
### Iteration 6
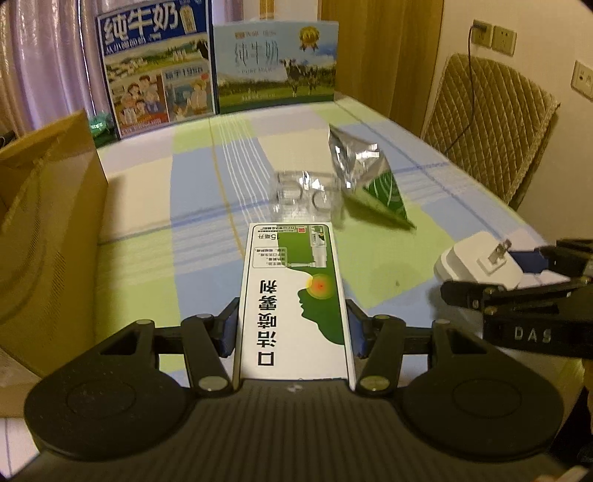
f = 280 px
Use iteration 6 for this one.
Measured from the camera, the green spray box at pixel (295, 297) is 12 centimetres away.

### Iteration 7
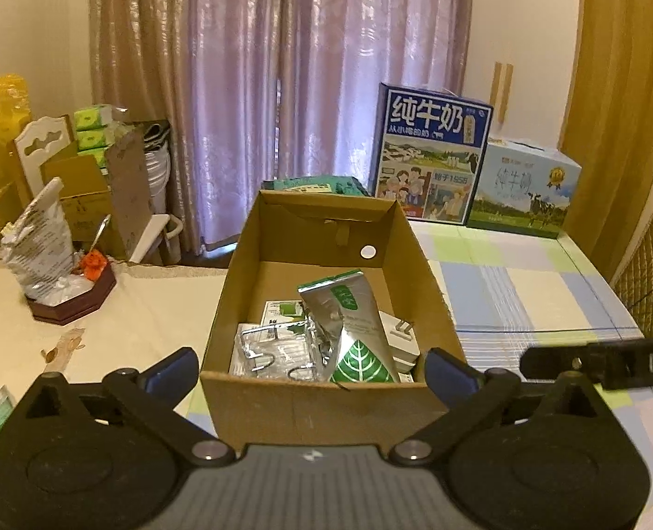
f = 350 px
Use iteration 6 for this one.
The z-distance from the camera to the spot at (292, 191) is 31 centimetres.
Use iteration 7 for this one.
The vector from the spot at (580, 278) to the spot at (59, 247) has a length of 140 centimetres.
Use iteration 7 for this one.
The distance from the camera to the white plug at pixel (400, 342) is 37 centimetres.
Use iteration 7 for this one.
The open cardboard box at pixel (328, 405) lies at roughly 25 centimetres from the camera.
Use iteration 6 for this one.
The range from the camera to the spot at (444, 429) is 4 centimetres.
